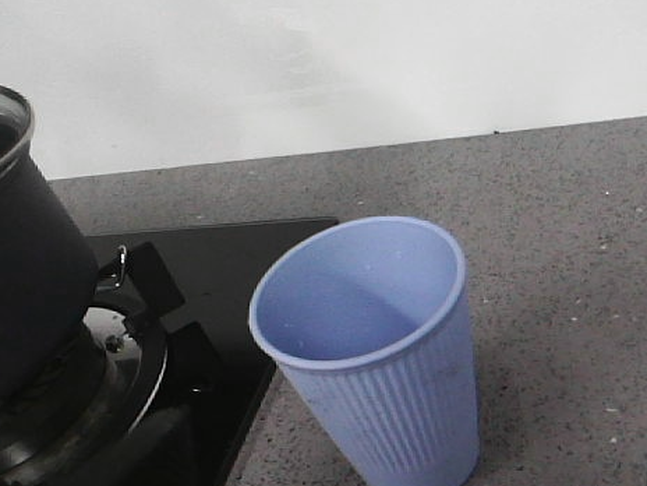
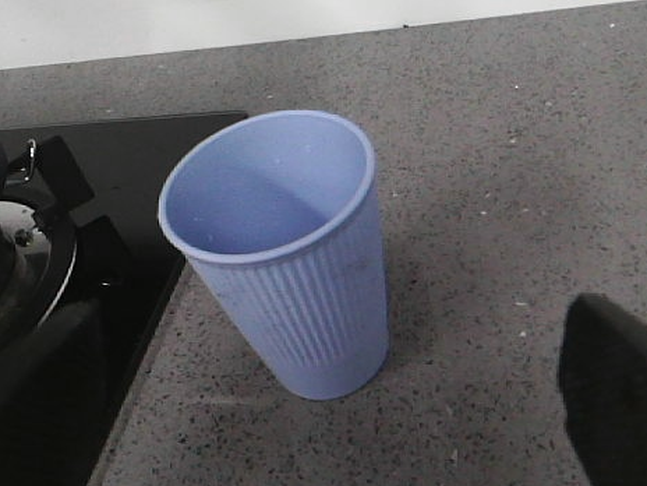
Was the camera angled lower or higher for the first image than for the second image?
Higher

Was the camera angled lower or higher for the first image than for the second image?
Higher

